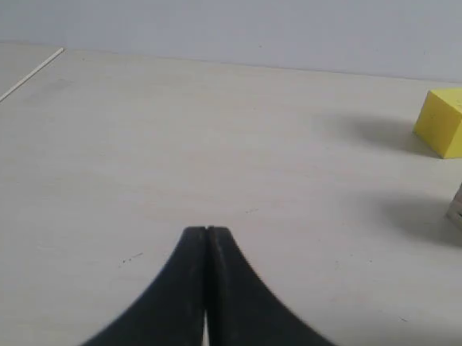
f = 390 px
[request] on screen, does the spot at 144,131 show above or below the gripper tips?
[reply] The spot at 144,131 appears above the gripper tips in the image.
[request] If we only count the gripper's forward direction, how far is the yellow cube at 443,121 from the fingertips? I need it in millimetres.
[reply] Roughly 339 millimetres ahead of the tips.
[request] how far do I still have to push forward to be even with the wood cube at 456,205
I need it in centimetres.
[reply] 23.0 centimetres.
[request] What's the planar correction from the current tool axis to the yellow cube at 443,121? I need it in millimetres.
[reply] Shift 272 millimetres right and 55 millimetres down.
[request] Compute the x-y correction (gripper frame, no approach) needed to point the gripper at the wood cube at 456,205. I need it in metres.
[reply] It's 0.234 metres right and 0.106 metres down in the gripper's frame.
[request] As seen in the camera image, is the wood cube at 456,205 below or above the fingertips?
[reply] In the camera image, the wood cube at 456,205 is above the fingertips.
